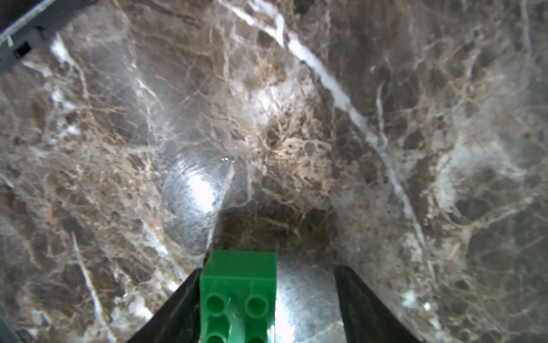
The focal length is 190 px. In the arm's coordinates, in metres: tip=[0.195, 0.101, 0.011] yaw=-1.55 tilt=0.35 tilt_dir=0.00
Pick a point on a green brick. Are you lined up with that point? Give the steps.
Green brick: pixel (237, 285)
Going straight down, the gripper lands at: (269, 275)
Offset right in the picture ≈ -0.013 m
Offset up in the picture ≈ 0.009 m (measured parallel to the ground, though from here the point appears below the landing spot)
Picture right, in the arm's axes = (cos(yaw), sin(yaw)) = (cos(-1.55), sin(-1.55)) = (0.021, -1.000)
Picture up, in the arm's axes = (-sin(yaw), cos(yaw)) = (1.000, 0.021)
Move = offset right × picture right + offset up × picture up = -0.013 × (0.021, -1.000) + 0.009 × (1.000, 0.021) = (0.009, 0.013) m
New position = tip + move = (0.195, 0.101) + (0.009, 0.013) = (0.204, 0.114) m
Distance to move = √(0.009² + 0.013²) = 0.016 m
Lined up (within 0.02 m)? 0.016 < 0.02, so yes
